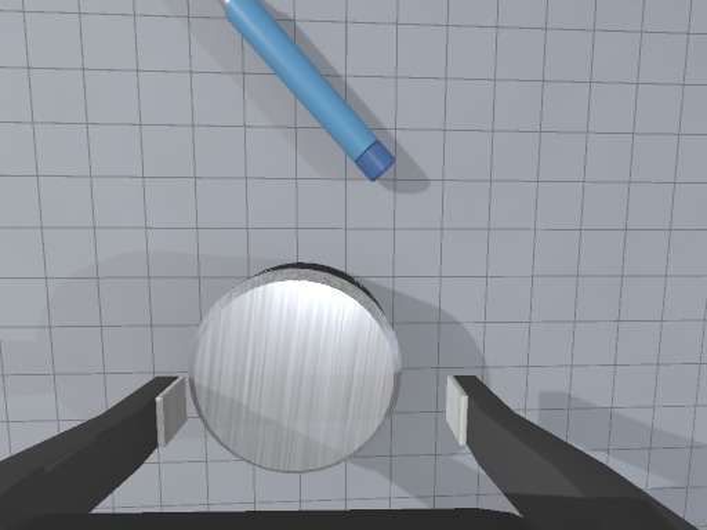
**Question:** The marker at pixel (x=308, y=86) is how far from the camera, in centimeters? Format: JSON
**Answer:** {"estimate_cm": 15}

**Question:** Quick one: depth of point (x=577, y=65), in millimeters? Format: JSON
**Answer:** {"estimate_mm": 164}

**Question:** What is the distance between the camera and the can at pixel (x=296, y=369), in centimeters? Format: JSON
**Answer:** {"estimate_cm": 14}

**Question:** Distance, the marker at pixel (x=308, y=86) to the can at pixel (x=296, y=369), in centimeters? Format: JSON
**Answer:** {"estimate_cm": 12}

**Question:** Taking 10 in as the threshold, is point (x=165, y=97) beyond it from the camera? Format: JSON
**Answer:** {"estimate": false}

